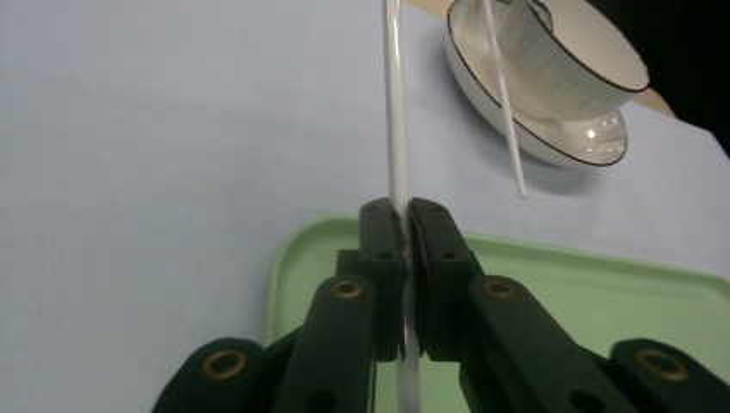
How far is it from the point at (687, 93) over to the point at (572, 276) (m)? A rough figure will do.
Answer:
Straight line: 1.30 m.
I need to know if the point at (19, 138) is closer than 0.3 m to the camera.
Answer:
yep
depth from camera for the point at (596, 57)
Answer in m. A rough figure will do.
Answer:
0.30 m from the camera.
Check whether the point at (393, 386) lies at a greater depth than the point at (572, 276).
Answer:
nope
